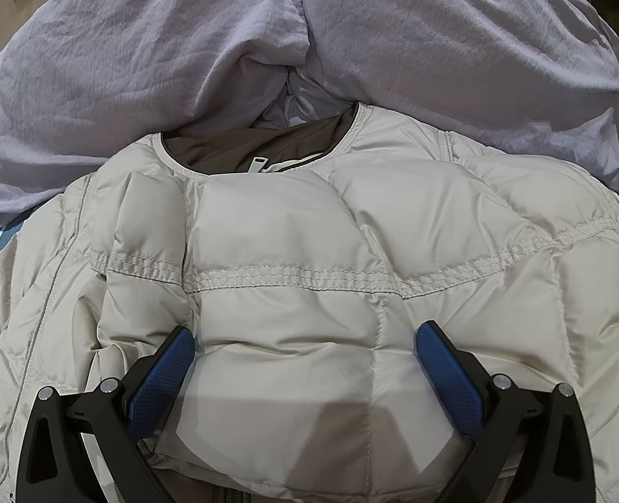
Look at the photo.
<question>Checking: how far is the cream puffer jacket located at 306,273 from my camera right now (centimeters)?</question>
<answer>10.7 cm</answer>
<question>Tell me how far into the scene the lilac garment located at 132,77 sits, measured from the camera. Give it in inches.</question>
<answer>6.9 in</answer>
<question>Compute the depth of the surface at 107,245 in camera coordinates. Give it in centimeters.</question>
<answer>9.7 cm</answer>
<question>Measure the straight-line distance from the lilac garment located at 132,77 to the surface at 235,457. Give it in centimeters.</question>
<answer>29.9 cm</answer>
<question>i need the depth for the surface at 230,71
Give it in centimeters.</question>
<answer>19.8 cm</answer>
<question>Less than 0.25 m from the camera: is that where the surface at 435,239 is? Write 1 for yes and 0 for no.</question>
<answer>1</answer>
